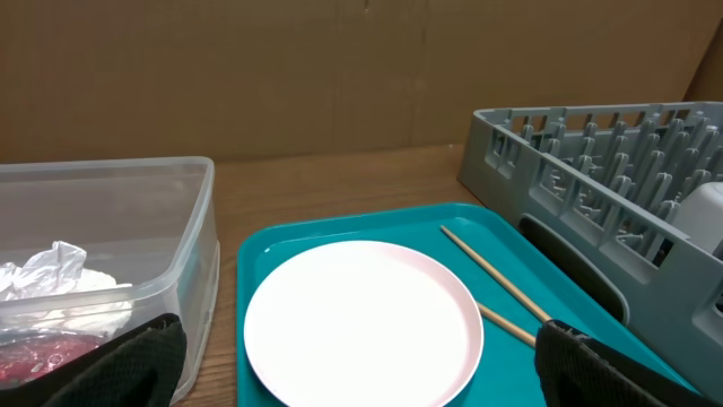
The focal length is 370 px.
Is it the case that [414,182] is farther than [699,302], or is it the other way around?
[414,182]

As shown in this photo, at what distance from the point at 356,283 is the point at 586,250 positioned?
0.225 m

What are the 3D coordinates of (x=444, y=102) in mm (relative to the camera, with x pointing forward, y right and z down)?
(643, 144, -180)

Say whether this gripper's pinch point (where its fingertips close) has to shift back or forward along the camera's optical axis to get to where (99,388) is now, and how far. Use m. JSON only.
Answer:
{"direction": "back", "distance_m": 0.030}

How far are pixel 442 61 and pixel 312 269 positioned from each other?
435mm

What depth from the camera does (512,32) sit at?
24.23 inches

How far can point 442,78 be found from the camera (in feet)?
2.038

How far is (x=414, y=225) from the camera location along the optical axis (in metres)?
0.445

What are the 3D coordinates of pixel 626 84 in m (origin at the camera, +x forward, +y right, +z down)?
(0.733, 0.533, -0.243)

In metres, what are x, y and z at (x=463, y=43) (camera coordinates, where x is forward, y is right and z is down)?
(0.602, 0.167, -0.266)

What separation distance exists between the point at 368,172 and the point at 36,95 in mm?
462

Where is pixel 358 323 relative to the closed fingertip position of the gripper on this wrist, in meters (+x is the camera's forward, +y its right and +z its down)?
(0.211, -0.002, 0.066)

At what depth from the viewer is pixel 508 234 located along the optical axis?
1.367 feet

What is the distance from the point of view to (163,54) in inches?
19.56

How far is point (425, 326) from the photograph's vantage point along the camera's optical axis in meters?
0.304

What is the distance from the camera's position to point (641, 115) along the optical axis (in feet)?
1.984

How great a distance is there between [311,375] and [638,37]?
0.833m

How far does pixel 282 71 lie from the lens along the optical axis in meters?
0.548

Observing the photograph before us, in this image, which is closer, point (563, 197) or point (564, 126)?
point (563, 197)

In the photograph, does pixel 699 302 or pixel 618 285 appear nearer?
pixel 699 302

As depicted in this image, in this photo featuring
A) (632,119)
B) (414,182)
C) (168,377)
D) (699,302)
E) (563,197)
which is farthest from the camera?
(632,119)

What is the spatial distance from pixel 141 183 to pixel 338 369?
244mm

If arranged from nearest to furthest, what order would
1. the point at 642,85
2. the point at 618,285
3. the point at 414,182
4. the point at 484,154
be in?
the point at 618,285 < the point at 484,154 < the point at 414,182 < the point at 642,85

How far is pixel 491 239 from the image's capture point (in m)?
0.426

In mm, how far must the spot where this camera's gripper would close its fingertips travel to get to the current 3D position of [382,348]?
205

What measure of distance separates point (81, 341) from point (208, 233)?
0.361ft

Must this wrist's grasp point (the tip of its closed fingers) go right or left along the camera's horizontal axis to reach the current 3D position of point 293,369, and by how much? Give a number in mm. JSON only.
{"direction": "left", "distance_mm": 49}
